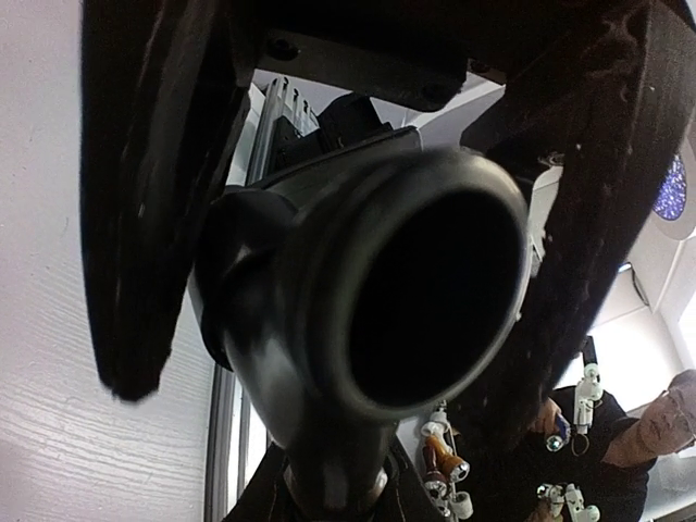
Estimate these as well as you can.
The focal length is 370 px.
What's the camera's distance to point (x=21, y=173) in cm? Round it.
17

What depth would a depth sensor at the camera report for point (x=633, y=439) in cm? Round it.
68

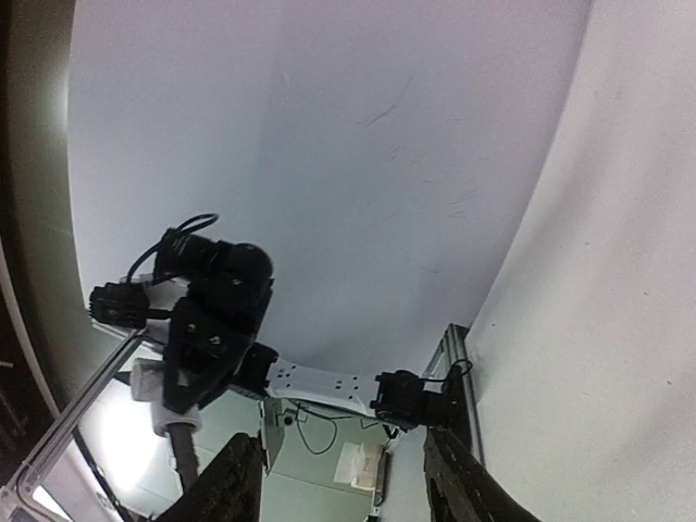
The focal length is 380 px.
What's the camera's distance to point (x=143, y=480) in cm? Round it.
221

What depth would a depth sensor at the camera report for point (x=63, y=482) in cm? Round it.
208

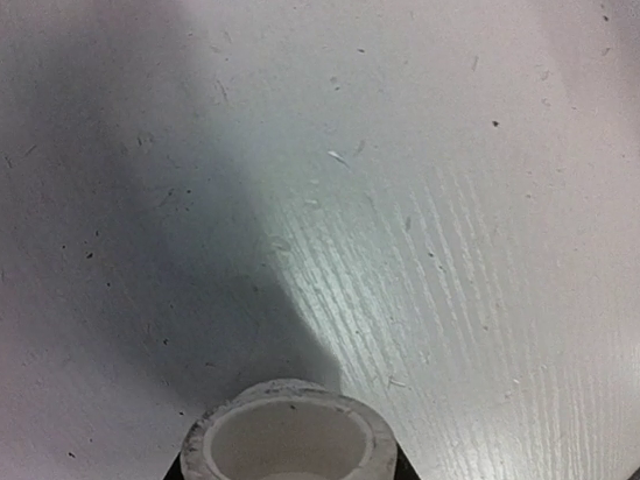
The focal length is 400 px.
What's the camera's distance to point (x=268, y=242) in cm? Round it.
10

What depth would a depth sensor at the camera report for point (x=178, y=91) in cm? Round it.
9

